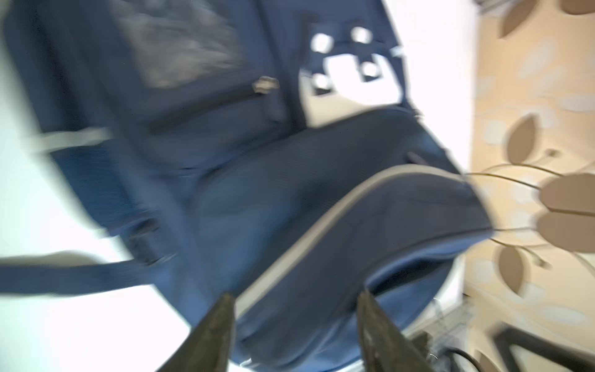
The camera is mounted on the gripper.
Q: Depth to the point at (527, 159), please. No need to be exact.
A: ~19 inches
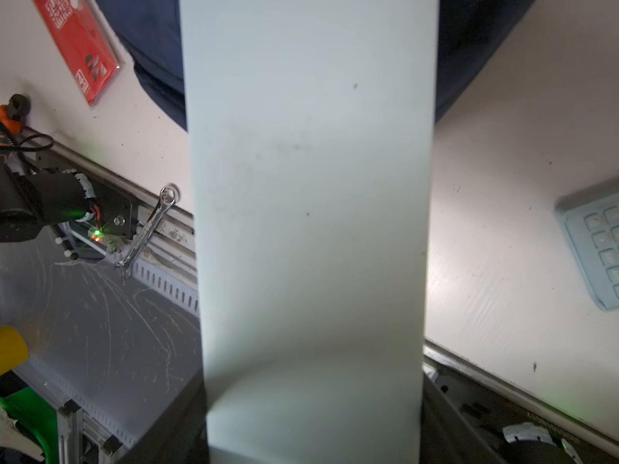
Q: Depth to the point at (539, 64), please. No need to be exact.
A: ~7 inches
